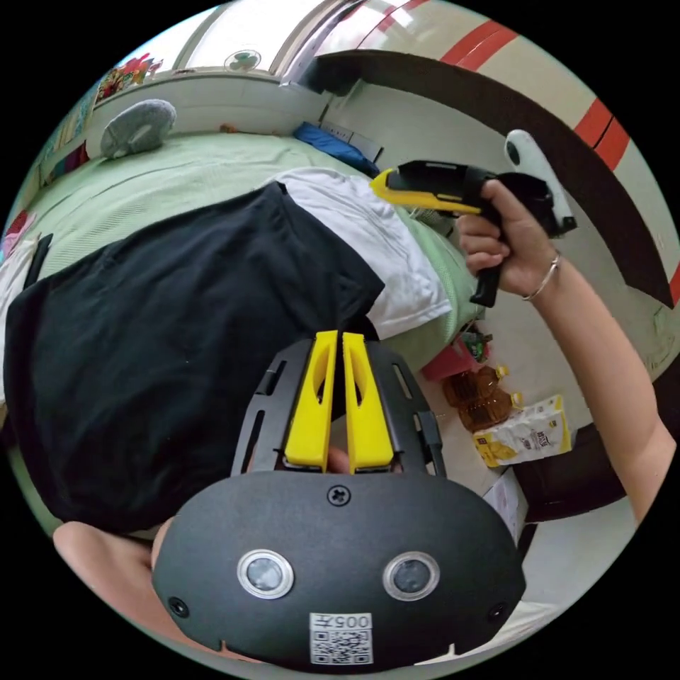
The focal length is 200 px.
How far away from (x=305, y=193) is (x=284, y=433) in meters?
0.454

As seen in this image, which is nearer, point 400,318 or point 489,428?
point 400,318

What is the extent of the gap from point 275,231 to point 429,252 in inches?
23.65

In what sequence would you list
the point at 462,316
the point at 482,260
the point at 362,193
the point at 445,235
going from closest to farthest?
1. the point at 482,260
2. the point at 362,193
3. the point at 462,316
4. the point at 445,235

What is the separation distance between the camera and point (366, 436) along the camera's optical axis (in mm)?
69

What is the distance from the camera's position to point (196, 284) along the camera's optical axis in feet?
0.752

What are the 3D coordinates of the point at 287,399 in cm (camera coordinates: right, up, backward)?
(-2.4, -2.3, -7.9)

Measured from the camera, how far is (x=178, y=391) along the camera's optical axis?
0.575 ft

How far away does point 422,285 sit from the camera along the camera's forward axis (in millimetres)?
435

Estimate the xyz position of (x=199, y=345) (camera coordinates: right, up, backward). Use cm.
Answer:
(-17.8, -0.2, -20.5)

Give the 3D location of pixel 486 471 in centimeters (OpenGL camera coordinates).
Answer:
(114.3, -102.5, -114.2)

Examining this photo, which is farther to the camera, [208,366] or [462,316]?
[462,316]

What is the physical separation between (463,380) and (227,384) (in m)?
1.368

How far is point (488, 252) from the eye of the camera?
16.0 cm

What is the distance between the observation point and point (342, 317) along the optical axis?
26.2cm

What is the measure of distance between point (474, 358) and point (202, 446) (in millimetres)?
1192

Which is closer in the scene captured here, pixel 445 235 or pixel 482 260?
pixel 482 260

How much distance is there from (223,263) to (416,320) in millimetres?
372

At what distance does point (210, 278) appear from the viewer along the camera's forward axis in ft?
0.791

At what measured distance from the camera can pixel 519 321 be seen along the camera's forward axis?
3.004ft

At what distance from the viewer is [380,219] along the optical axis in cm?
44.4

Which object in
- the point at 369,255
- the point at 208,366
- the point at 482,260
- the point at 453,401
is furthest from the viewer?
the point at 453,401

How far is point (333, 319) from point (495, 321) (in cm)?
122.4
